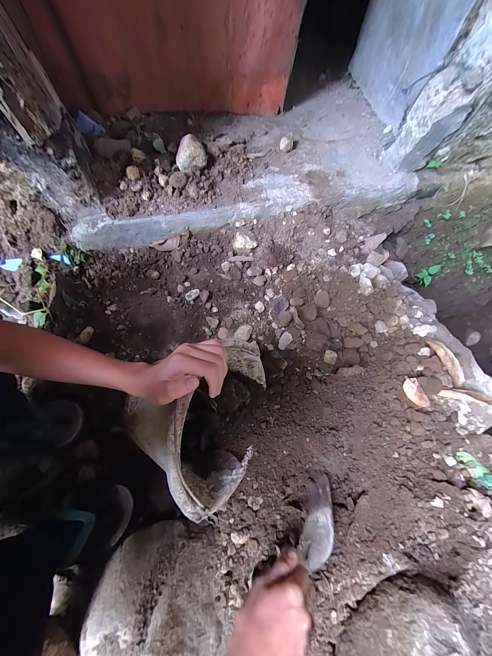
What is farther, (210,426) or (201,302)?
(201,302)

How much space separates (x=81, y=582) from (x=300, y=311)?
67.9 cm

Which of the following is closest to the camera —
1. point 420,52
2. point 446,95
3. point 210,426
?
point 210,426

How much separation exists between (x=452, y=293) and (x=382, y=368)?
848 millimetres

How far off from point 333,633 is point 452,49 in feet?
3.570

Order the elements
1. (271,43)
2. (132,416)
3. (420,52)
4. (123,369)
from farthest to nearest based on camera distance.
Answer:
(271,43) > (420,52) > (132,416) > (123,369)

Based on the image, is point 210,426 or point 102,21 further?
point 102,21

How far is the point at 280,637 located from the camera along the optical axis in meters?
0.265

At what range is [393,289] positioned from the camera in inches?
21.65

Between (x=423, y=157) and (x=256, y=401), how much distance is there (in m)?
0.700

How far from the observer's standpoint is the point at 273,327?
1.790 ft

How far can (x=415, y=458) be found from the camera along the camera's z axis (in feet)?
1.482

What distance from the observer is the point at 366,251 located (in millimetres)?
609

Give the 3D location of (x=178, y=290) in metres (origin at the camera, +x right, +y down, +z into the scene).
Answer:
(-0.163, -0.090, 0.572)

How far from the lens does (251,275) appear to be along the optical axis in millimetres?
572

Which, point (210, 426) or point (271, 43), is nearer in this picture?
point (210, 426)

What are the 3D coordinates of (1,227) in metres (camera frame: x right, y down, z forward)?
(-0.518, -0.213, 0.503)

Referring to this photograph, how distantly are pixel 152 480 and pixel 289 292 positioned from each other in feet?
1.624

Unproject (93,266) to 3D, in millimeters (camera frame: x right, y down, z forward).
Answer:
(-378, -153, 588)

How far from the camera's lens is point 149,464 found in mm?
502

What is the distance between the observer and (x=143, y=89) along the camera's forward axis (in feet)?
2.471

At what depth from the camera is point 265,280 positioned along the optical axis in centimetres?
57.5

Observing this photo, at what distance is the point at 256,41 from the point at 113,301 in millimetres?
795
